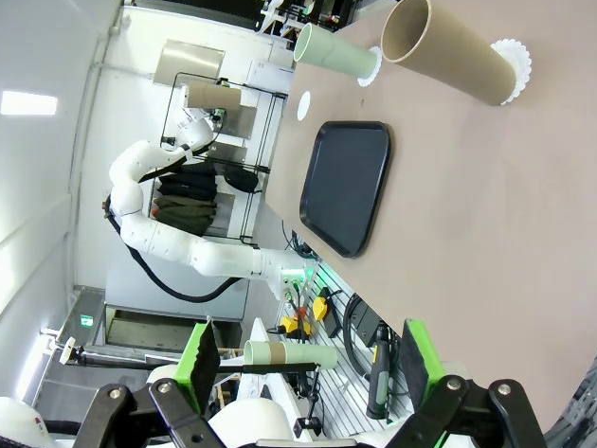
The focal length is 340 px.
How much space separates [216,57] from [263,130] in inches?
46.36

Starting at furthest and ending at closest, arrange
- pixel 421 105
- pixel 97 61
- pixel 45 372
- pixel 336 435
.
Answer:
pixel 97 61 > pixel 45 372 > pixel 336 435 > pixel 421 105

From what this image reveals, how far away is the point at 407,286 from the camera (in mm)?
490

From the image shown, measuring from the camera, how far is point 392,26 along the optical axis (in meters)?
0.339

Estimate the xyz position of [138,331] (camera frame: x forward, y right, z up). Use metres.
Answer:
(5.005, -2.607, -1.742)

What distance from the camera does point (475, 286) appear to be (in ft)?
1.220

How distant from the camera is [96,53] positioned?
3.399 meters

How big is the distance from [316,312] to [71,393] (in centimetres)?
308.7

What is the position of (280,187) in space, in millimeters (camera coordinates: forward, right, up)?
(1128, -58, 122)

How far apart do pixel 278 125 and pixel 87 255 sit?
10.549 ft

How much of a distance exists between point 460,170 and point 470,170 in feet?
0.062

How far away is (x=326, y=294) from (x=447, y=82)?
0.760 m

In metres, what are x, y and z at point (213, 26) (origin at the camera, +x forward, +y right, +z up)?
(3.901, -1.104, 2.583)

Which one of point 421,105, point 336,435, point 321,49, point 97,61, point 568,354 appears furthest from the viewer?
point 97,61

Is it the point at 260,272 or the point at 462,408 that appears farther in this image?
the point at 260,272

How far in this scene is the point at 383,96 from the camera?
0.624 metres

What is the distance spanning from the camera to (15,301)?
2448 mm

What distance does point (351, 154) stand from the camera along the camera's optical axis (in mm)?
711

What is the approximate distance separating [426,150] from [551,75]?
231 mm

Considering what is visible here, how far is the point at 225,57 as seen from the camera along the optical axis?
13.266ft

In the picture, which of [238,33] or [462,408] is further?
[238,33]

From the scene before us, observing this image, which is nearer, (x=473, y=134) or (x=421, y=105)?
(x=473, y=134)

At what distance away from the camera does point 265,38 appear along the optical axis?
4.109 meters
